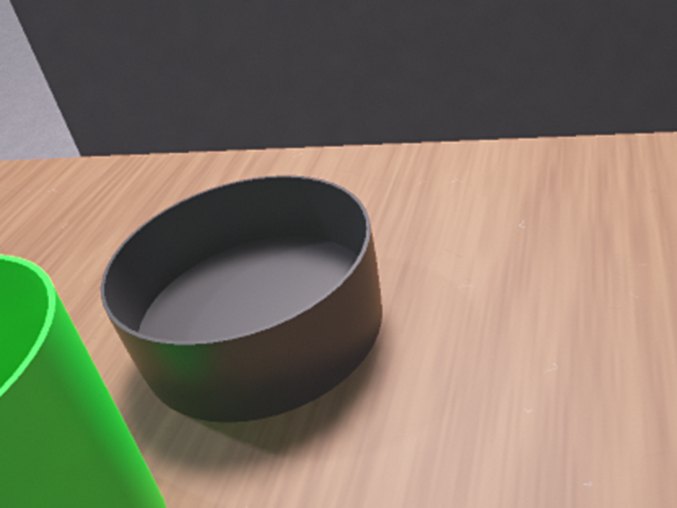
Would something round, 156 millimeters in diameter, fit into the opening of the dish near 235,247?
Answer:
no
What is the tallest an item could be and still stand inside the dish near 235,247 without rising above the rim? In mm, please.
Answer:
28
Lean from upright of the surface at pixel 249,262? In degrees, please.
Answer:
90
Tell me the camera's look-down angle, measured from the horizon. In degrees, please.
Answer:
35
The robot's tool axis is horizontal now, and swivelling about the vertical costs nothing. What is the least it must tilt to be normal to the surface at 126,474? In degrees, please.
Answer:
1
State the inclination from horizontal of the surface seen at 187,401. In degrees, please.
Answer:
85
